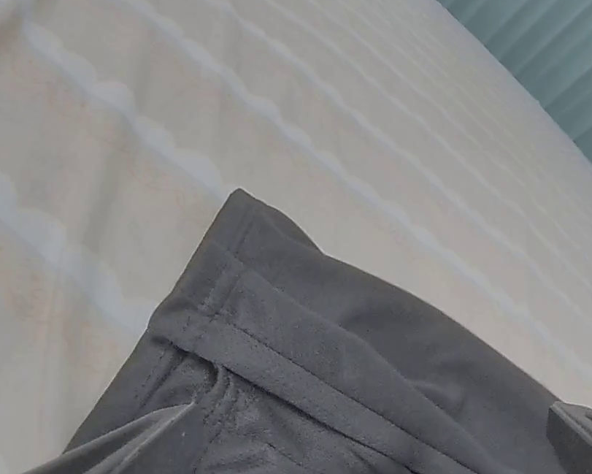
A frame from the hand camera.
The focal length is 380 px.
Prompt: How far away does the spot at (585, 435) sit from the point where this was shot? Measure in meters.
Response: 0.063 meters

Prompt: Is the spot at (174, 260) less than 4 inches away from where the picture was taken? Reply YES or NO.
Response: NO

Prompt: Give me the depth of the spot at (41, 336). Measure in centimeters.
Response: 11.7 centimeters

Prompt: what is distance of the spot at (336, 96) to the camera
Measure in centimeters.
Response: 29.8 centimeters

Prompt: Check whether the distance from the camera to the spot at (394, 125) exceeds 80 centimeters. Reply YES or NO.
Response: NO

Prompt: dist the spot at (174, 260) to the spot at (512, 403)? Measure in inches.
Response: 8.2 inches

